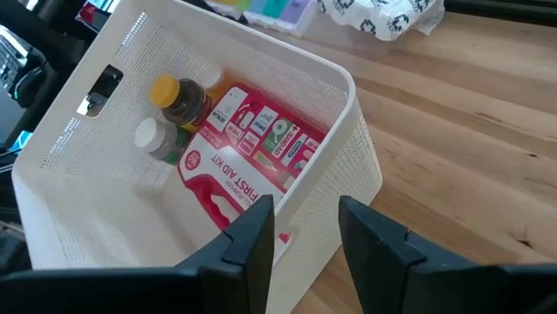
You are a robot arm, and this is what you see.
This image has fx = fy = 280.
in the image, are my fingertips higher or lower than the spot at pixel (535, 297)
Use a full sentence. In the image, the fingertips appear higher than the spot at pixel (535, 297).
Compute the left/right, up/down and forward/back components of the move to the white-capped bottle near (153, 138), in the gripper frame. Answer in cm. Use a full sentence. In the end effector's frame, the offset from the fingertips to the white-capped bottle near (153, 138) is 20.3cm to the left, 6.3cm down and 30.3cm forward.
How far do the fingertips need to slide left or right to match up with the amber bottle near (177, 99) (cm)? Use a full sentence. Compared with the fingertips, the amber bottle near (177, 99) sits off to the side by 16.6cm to the left.
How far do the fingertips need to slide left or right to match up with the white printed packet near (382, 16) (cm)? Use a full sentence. Compared with the fingertips, the white printed packet near (382, 16) sits off to the side by 10.5cm to the right.
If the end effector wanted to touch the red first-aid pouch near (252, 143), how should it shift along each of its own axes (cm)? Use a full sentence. Measured from the fingertips in the gripper's own frame, the red first-aid pouch near (252, 143) lies 5.0cm to the left, 5.2cm down and 24.4cm forward.
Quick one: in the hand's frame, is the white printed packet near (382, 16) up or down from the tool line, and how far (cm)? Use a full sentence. The TCP, moving up or down in the gripper frame to center on the white printed packet near (382, 16), needs to go 9.6cm up.
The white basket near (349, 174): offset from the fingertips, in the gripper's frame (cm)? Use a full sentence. The hand-frame displacement from the fingertips to the white basket near (349, 174) is 4.1cm to the right, 3.5cm down and 10.8cm forward.
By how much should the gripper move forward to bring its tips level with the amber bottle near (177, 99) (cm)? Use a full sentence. The forward distance from the fingertips along the gripper's pointing direction to the amber bottle near (177, 99) is 31.9cm.
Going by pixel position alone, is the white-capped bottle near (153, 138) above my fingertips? Yes.
